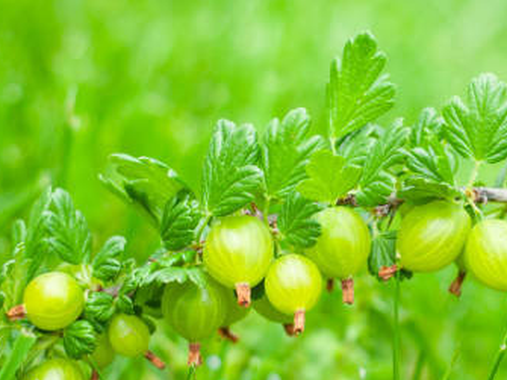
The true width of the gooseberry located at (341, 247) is 0.015 meters.
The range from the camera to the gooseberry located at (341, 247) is 0.259 meters.
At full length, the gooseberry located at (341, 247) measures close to 0.022 meters.
